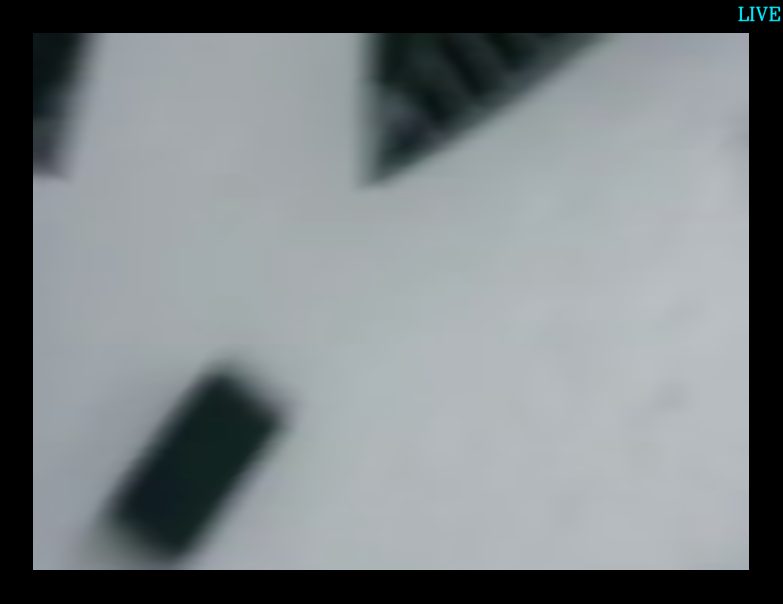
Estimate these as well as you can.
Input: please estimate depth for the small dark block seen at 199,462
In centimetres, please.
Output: The camera depth at the small dark block seen at 199,462 is 28.0 cm.
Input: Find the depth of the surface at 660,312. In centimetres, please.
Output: From the look of it, the surface at 660,312 is 26.3 cm from the camera.
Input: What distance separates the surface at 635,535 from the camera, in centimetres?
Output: The surface at 635,535 appears at a camera distance of 27.4 cm.
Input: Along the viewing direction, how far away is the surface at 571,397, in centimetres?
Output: The distance from the camera to the surface at 571,397 comes out to 27.1 cm.
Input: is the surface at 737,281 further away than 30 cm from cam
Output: no
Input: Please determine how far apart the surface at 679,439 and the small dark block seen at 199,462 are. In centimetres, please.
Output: The surface at 679,439 and the small dark block seen at 199,462 sit about 19.2 cm from each other.
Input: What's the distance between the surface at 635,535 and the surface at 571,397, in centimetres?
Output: The actual distance between the surface at 635,535 and the surface at 571,397 is close to 6.3 cm.
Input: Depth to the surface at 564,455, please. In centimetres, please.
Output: The estimated depth of the surface at 564,455 from the camera is 27.4 cm.
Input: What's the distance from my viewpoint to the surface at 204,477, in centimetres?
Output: From the viewpoint of this photo, the surface at 204,477 is 28.0 cm away.
